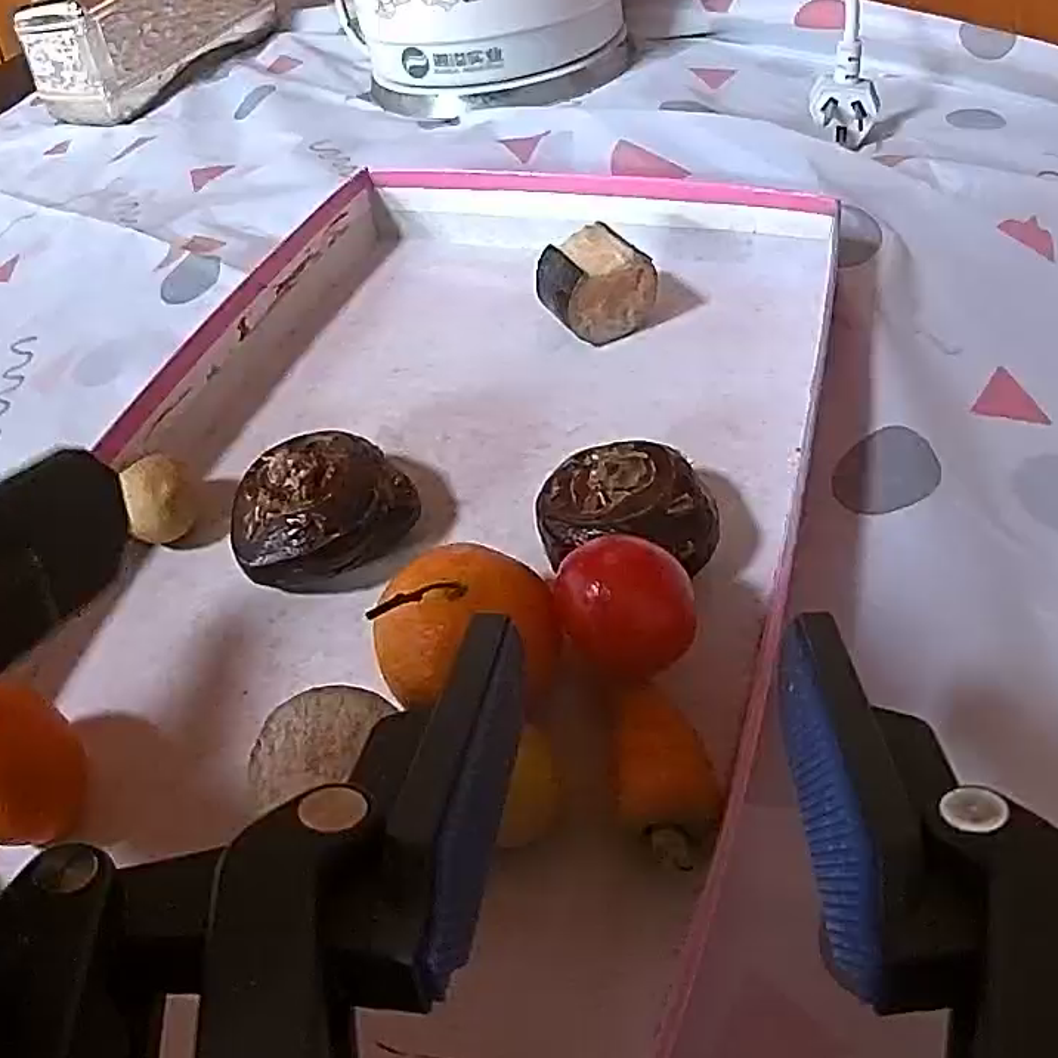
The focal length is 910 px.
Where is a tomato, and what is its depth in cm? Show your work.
Position in the image: (624, 599)
Edge pixels: (611, 535), (639, 679)
Apparent size = √((639 − 611)² + (679 − 535)²) = 147 px
Actual size ≈ 2.9 cm
Distance from the camera = focal length × actual size ÷ apparent size = 910 × 2.9 ÷ 147 = 18.0 cm
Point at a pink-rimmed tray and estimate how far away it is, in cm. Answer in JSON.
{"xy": [393, 318], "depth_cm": 30.7}
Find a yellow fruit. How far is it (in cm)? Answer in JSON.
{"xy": [534, 798], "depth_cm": 15.5}
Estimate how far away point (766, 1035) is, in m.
0.14
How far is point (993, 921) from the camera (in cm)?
6.1
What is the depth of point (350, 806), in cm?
7.5
